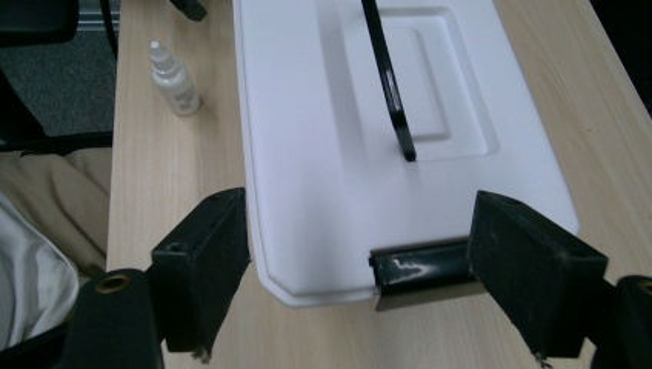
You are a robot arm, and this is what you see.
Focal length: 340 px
(1) What's the minimum gripper opening that fits around the bottle (millimeters)? Tell me briefly.
Solution: I'd say 29 millimetres.
(2) Guess how far the bottle is from the lens. Report lengths in millimeters. Tell me briefly.
Solution: 288 millimetres.
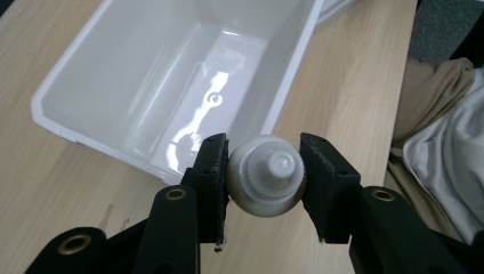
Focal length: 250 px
(3) What's the minimum gripper opening that fits around the small white round bottle (millimeters)? Tell me briefly.
Solution: I'd say 28 millimetres.
(4) Guess how far the bin is from the lens. Report lengths in millimeters. Tell me briefly.
Solution: 260 millimetres.
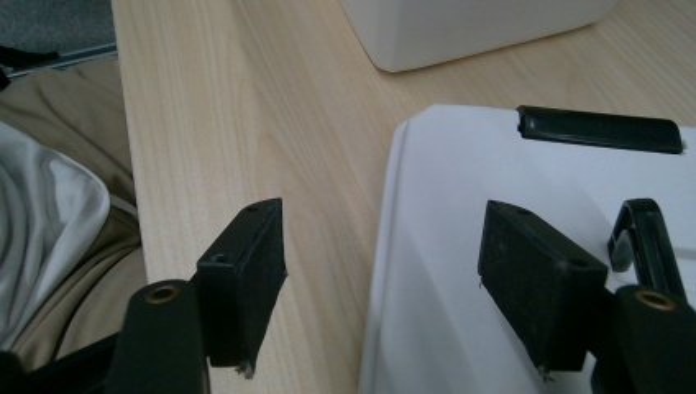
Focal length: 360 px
(5) Guess how far the black latch is from the lens. Report lengths in millimeters. Tell me briefly.
Solution: 158 millimetres.
